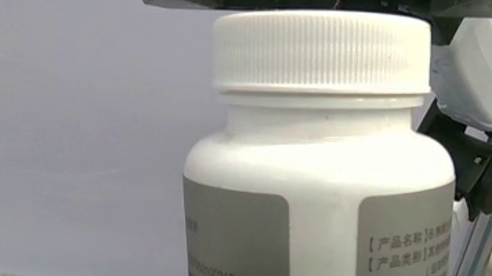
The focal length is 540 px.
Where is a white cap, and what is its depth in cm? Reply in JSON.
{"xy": [270, 51], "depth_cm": 8.0}
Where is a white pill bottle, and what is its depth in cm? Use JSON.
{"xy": [318, 200], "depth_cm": 7.8}
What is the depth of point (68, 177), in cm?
71.0
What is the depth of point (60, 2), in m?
0.611
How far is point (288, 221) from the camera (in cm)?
7.9
